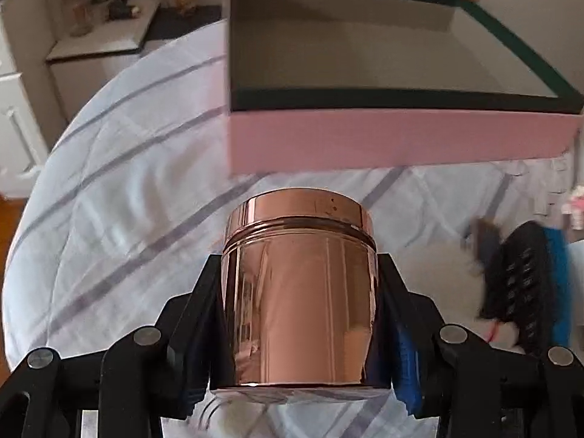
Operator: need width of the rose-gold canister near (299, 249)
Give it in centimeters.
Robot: ~4 cm
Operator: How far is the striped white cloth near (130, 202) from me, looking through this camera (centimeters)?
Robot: ~19 cm
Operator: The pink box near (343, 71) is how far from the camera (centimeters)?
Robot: ~31 cm
